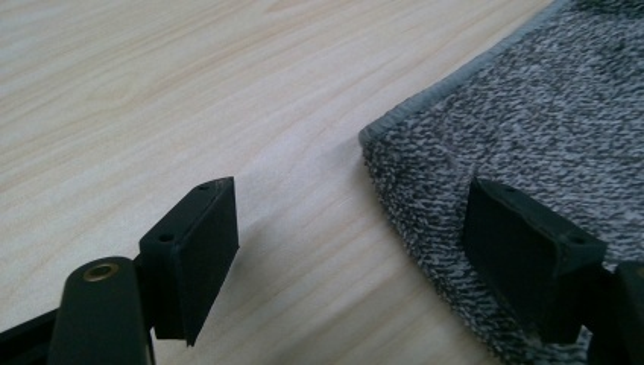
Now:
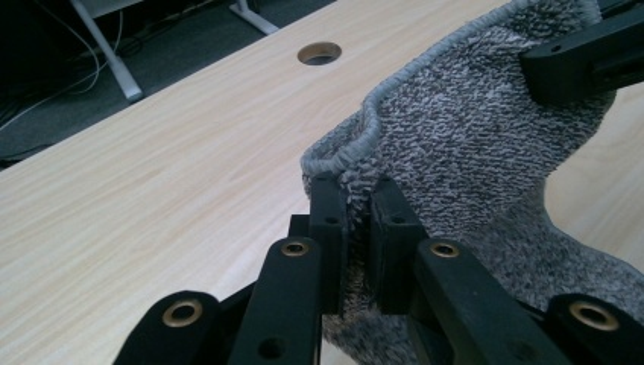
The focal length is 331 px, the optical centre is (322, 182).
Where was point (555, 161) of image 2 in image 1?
moved
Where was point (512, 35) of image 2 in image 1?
moved
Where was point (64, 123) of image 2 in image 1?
out of view
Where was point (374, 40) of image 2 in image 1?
out of view
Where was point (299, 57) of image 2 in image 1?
out of view
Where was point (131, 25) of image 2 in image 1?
out of view
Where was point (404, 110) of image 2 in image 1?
moved
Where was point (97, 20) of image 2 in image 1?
out of view
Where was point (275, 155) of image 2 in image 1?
out of view
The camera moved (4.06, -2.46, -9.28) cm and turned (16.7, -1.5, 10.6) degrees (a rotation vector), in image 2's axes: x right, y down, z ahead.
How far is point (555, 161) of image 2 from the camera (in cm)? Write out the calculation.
In image 1: it moved, so can't triangulate
Depth ≈ 11.9 cm
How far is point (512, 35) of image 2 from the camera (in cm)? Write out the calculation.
In image 1: it moved, so can't triangulate
Depth ≈ 10.2 cm
